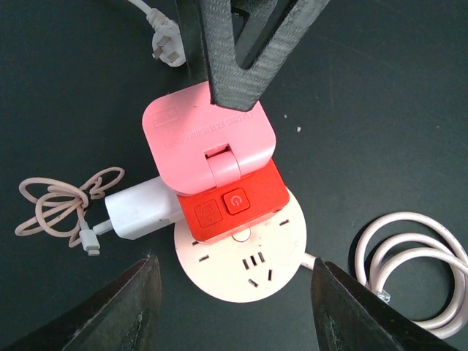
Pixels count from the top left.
From the jaws, how far left or right is the plug @ (169, 45)? Answer in a sentence. Measured left/right from the fingertips, the plug @ (169, 45) sits 6.2 cm to the left.
From the jaws, how far left or right is the round white socket @ (249, 272)? Answer in a sentence. Measured left/right from the fingertips, the round white socket @ (249, 272) sits 0.9 cm to the right.
From the jaws, how far left or right is the white charger @ (139, 212)? Answer in a sentence. Measured left/right from the fingertips, the white charger @ (139, 212) sits 5.9 cm to the left.
Is the plug @ (169, 45) higher or lower than the gripper's aim point in the wrist camera, and by what distance? Answer in a sentence. The gripper-frame vertical offset from the gripper line to the plug @ (169, 45) comes out to 6.8 cm up.
What is the depth gap between the gripper fingertips and the white charger @ (139, 212), along the approach direction only? Answer in a sentence. The remaining forward travel before the fingers are even with the white charger @ (139, 212) is 7.3 cm.
